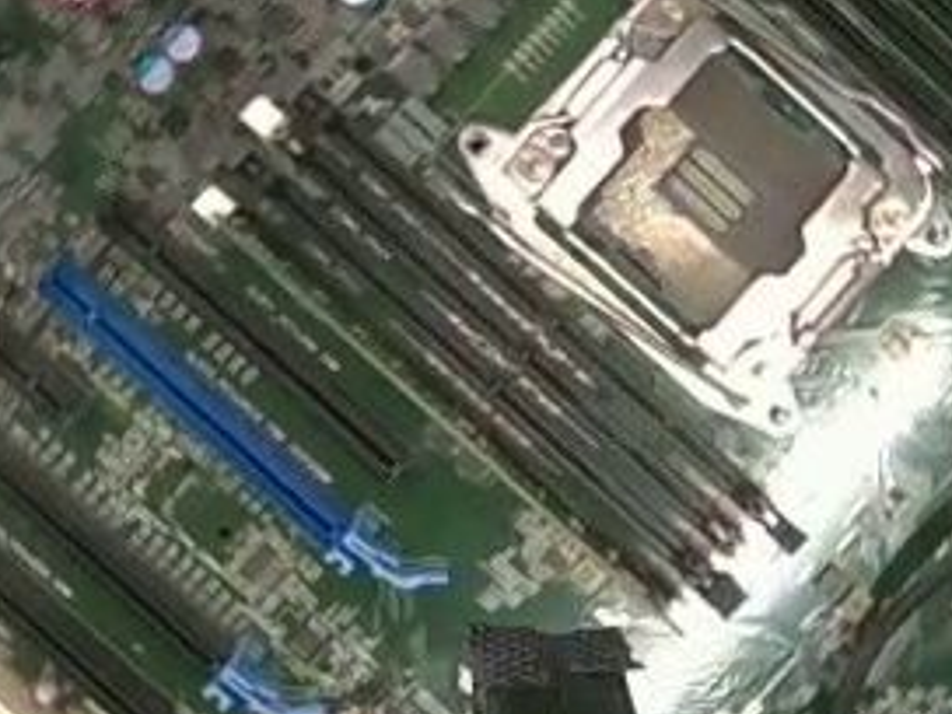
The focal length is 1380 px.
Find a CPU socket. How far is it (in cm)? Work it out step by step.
Position in the image: (708, 187)
Edges: (566, 79), (853, 296)
Apparent size = sqrt((853 - 566)**2 + (296 - 79)**2) = 360 px
Physical size ~ 8.4 cm
Distance from the camera = focal length * physical size / apparent size = 1380 * 8.4 / 360 = 32.2 cm
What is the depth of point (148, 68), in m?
0.314
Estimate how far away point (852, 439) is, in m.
0.323
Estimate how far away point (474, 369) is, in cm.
31.8
